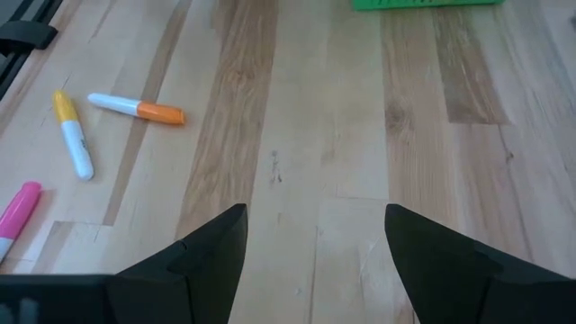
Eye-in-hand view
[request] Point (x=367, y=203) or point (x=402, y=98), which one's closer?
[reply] Pretty sure it's point (x=367, y=203).
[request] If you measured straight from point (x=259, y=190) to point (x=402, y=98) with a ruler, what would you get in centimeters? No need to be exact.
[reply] Somewhere around 12 centimetres.
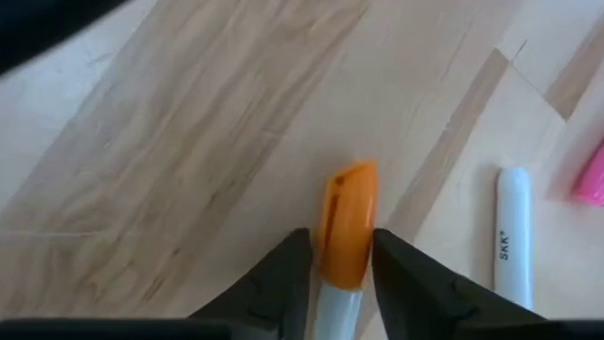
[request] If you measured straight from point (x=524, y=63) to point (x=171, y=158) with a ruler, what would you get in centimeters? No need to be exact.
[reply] Somewhere around 12 centimetres.
